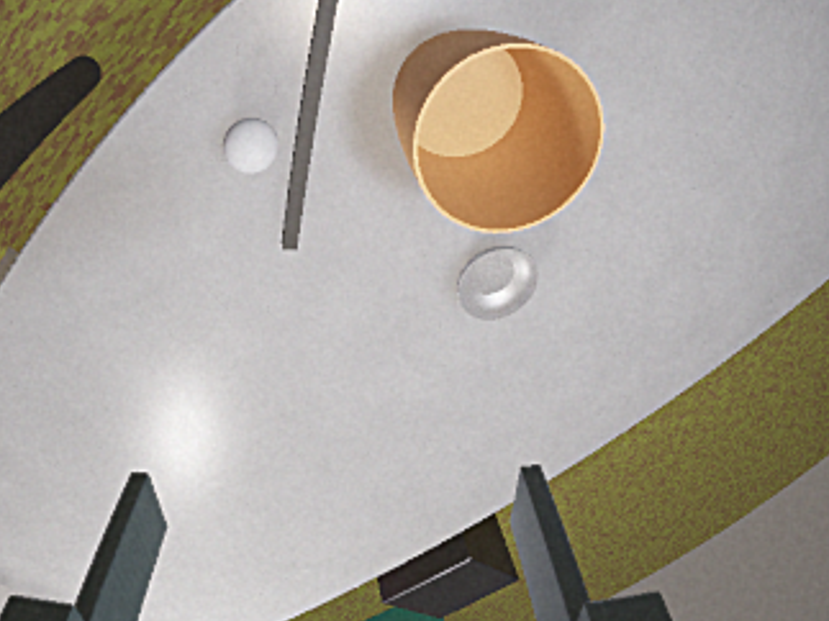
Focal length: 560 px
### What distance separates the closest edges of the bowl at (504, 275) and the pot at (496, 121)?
80 millimetres

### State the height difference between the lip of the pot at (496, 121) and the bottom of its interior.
106 millimetres

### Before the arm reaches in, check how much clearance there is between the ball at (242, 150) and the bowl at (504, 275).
196 millimetres

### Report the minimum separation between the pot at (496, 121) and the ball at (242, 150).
84 millimetres

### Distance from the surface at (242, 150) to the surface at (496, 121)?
203 millimetres

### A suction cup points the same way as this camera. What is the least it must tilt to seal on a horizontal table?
40 deg

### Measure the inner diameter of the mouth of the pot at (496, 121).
124 millimetres

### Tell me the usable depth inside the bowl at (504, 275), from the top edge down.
19 millimetres

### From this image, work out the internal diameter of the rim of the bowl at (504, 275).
78 millimetres

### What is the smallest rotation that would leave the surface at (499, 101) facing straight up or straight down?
0 deg

